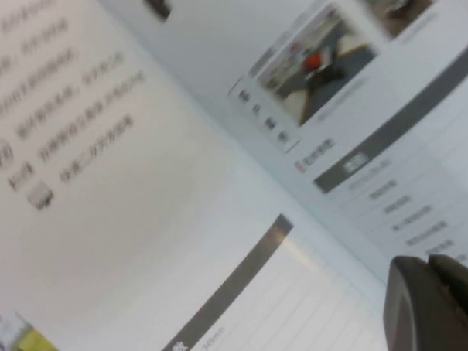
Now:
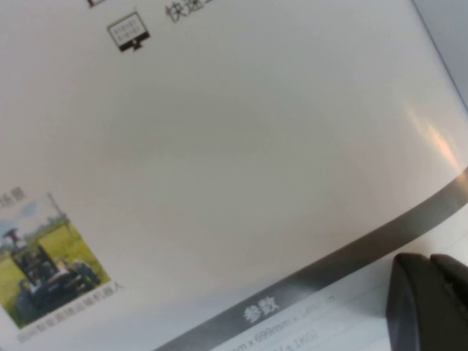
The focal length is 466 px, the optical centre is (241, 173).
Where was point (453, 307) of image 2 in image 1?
on the gripper
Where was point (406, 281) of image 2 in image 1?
on the gripper
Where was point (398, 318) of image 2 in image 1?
on the gripper
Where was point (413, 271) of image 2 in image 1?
on the gripper
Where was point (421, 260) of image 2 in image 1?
on the gripper
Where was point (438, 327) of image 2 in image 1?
on the gripper
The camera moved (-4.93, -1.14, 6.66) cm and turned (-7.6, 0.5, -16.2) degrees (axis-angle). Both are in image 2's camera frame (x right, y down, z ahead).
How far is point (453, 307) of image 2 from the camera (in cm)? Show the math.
In image 1: it moves with the camera, so can't triangulate
Depth ≈ 8.6 cm
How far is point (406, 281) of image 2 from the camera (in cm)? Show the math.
In image 1: it moves with the camera, so can't triangulate
Depth ≈ 10.0 cm
